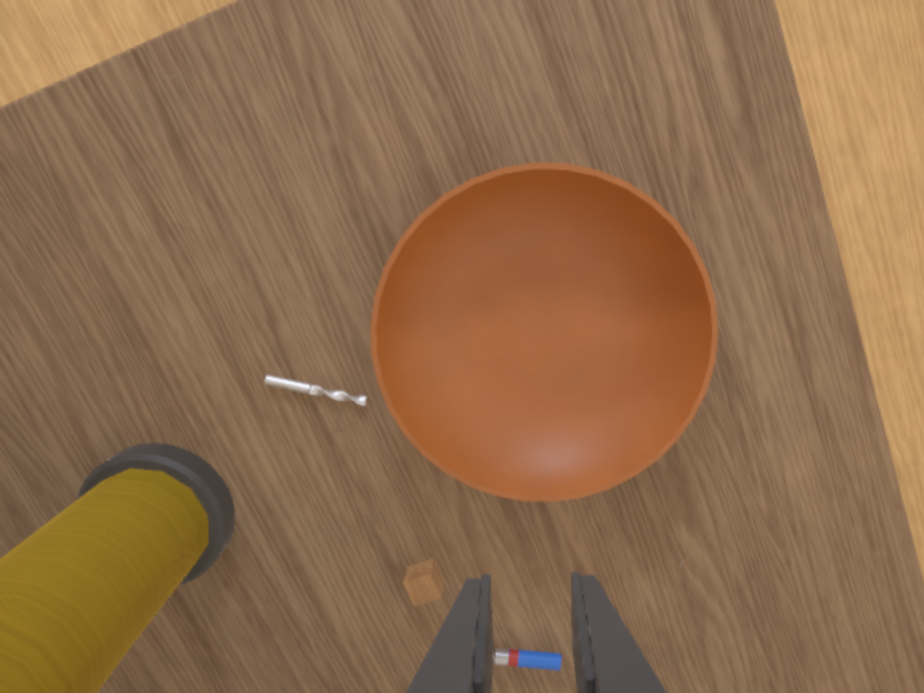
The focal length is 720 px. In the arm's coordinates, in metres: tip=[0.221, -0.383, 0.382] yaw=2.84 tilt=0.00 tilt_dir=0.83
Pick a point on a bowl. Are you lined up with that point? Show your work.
Bowl: pixel (544, 332)
Where the gripper would land: (522, 313)
Error right in the picture ~ 0.012 m
Error up in the picture ~ -0.012 m
Picture right, in the arm's axes = (cos(yaw), sin(yaw)) = (cos(2.84), sin(2.84)) = (-0.955, 0.297)
Picture up, in the arm's axes = (-sin(yaw), cos(yaw)) = (-0.297, -0.955)
Move = error right * picture right + error up * picture up = 0.012 * (-0.955, 0.297) + (-0.012) * (-0.297, -0.955) = (-0.008, 0.015) m
Goal = tip + move = (0.221, -0.383) + (-0.008, 0.015) = (0.213, -0.368) m
Distance to move = sqrt((-0.008)**2 + 0.015**2) = 0.017 m
Lined up (within 0.02 m)? 0.017 < 0.02, so yes
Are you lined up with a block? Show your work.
Block: pixel (424, 583)
Where the gripper would land: (522, 313)
Error right in the picture ~ -0.067 m
Error up in the picture ~ -0.164 m
Picture right, in the arm's axes = (cos(yaw), sin(yaw)) = (cos(2.84), sin(2.84)) = (-0.955, 0.297)
Picture up, in the arm's axes = (-sin(yaw), cos(yaw)) = (-0.297, -0.955)
Move = error right * picture right + error up * picture up = -0.067 * (-0.955, 0.297) + (-0.164) * (-0.297, -0.955) = (0.113, 0.137) m
Goal = tip + move = (0.221, -0.383) + (0.113, 0.137) = (0.334, -0.246) m
Distance to move = sqrt(0.113**2 + 0.137**2) = 0.178 m
Lined up (within 0.02 m)? 0.178 >= 0.02, so no
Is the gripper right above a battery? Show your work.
Battery: pixel (526, 658)
Where the gripper would land: (522, 313)
Error right in the picture ~ -0.005 m
Error up in the picture ~ -0.229 m
Picture right, in the arm's axes = (cos(yaw), sin(yaw)) = (cos(2.84), sin(2.84)) = (-0.955, 0.297)
Picture up, in the arm's axes = (-sin(yaw), cos(yaw)) = (-0.297, -0.955)
Move = error right * picture right + error up * picture up = -0.005 * (-0.955, 0.297) + (-0.229) * (-0.297, -0.955) = (0.073, 0.217) m
Goal = tip + move = (0.221, -0.383) + (0.073, 0.217) = (0.294, -0.166) m
Distance to move = sqrt(0.073**2 + 0.217**2) = 0.229 m
Lined up (within 0.02 m)? 0.229 >= 0.02, so no
